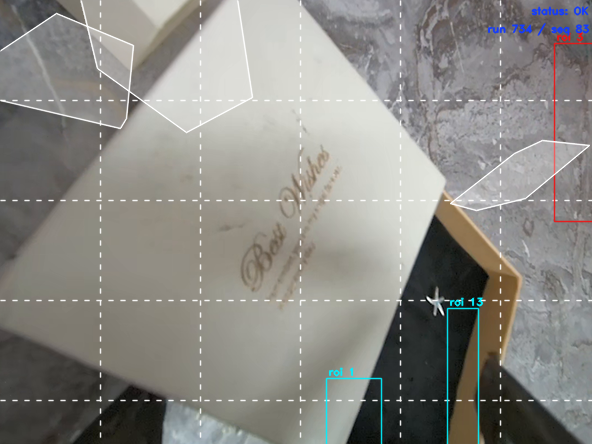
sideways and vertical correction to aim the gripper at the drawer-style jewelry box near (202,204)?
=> 1.0 inches to the left and 1.8 inches up
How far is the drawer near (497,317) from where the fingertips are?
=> 4.0 inches
